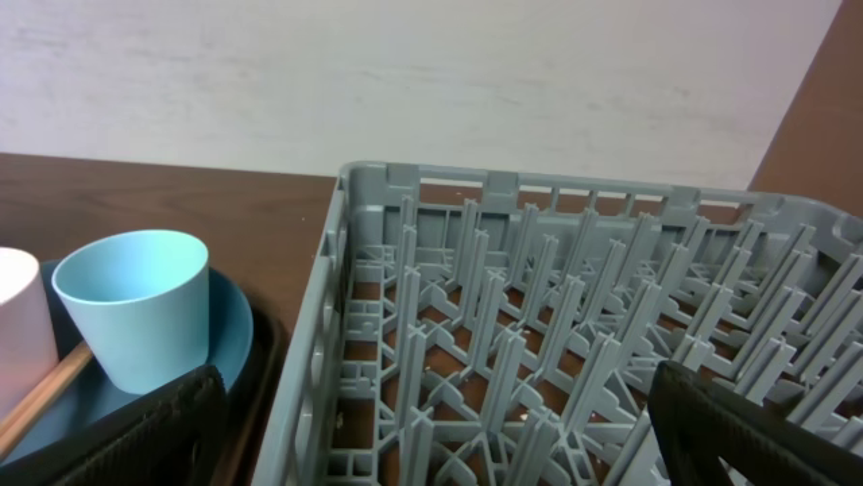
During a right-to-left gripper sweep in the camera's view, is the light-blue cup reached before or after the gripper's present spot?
after
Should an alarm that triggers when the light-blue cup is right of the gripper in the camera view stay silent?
yes
